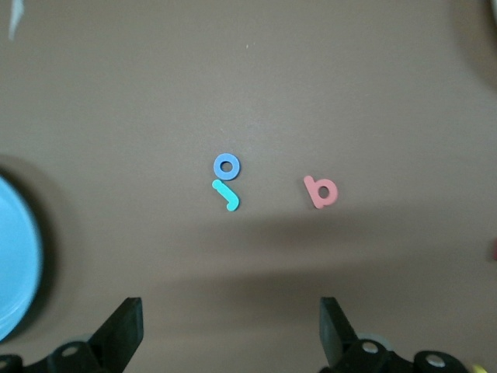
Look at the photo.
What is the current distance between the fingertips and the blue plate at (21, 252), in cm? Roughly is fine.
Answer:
26 cm.
